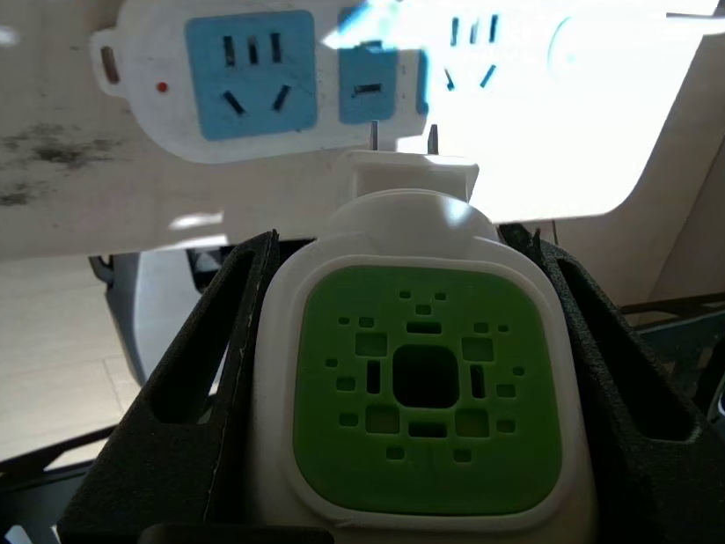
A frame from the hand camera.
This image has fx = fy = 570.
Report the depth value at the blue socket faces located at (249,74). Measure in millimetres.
168 mm
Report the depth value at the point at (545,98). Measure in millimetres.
228 mm
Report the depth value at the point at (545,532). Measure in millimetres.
74 mm
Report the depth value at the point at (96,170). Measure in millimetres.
202 mm
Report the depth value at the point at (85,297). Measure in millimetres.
1082 mm
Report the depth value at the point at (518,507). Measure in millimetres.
74 mm
